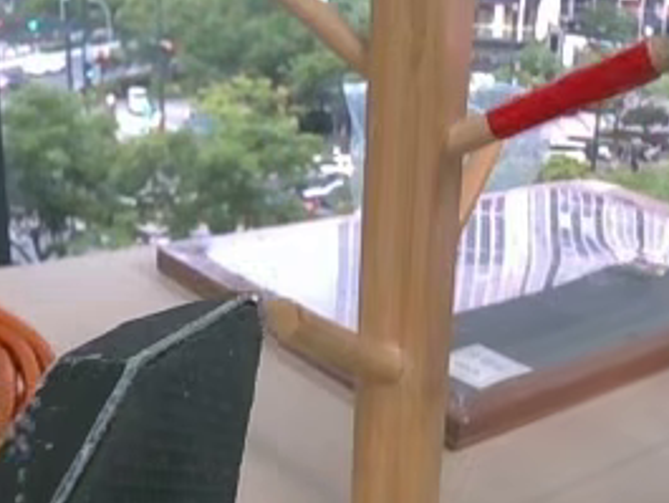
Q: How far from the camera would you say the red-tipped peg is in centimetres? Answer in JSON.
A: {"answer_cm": 22.3}
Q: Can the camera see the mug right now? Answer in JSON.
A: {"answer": false}
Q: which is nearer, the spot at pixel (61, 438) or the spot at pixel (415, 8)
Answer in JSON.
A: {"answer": "spot at pixel (61, 438)"}
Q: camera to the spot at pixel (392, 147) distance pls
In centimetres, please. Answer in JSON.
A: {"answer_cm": 24.3}
